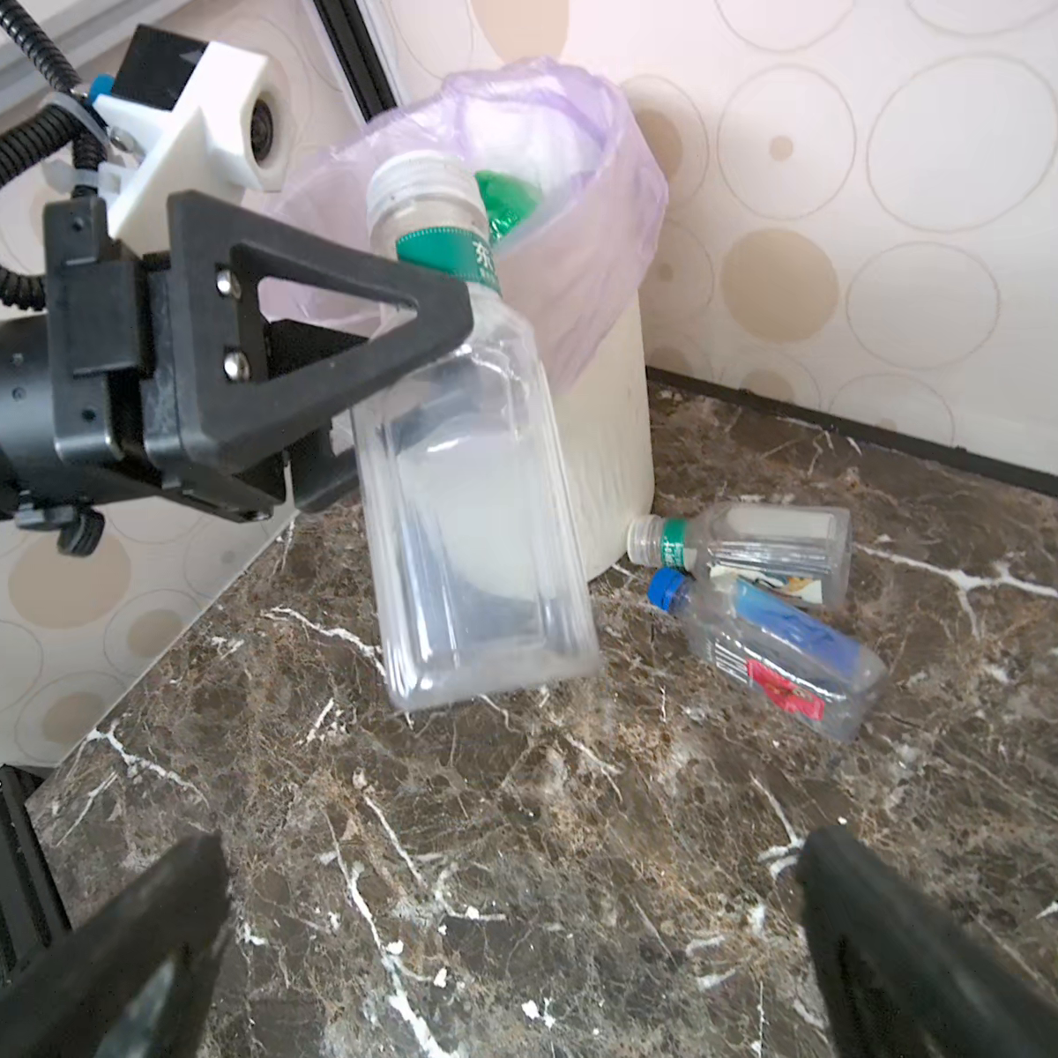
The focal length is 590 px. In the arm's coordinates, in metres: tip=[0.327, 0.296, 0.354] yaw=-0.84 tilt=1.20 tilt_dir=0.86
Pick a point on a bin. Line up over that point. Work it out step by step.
Bin: pixel (612, 439)
Where the gripper would land: (687, 1006)
Offset right in the picture ~ 0.016 m (as if seen from straight overhead; perspective puts the point's pixel left of the landing spot)
Offset up in the picture ~ 0.297 m
Picture right, in the arm's axes = (cos(yaw), sin(yaw)) = (cos(-0.84), sin(-0.84)) = (0.667, -0.745)
Picture up, in the arm's axes = (-sin(yaw), cos(yaw)) = (0.745, 0.667)
Move = offset right * picture right + offset up * picture up = 0.016 * (0.667, -0.745) + 0.297 * (0.745, 0.667) = (0.232, 0.186) m
Target = tip + move = (0.327, 0.296) + (0.232, 0.186) = (0.559, 0.482) m
Length of the move = sqrt(0.232**2 + 0.186**2) = 0.297 m
Lined up already (within 0.02 m)? 0.297 >= 0.02, so no
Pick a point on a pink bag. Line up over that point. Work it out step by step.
Pink bag: pixel (592, 183)
Where the gripper would land: (687, 1006)
Offset right in the picture ~ 0.036 m (as if seen from straight overhead; perspective puts the point's pixel left of the landing spot)
Offset up in the picture ~ 0.297 m
Picture right, in the arm's axes = (cos(yaw), sin(yaw)) = (cos(-0.84), sin(-0.84)) = (0.667, -0.745)
Picture up, in the arm's axes = (-sin(yaw), cos(yaw)) = (0.745, 0.667)
Move = offset right * picture right + offset up * picture up = 0.036 * (0.667, -0.745) + 0.297 * (0.745, 0.667) = (0.245, 0.171) m
Target = tip + move = (0.327, 0.296) + (0.245, 0.171) = (0.572, 0.467) m
Length of the move = sqrt(0.245**2 + 0.171**2) = 0.299 m
Lined up already (within 0.02 m)? 0.299 >= 0.02, so no
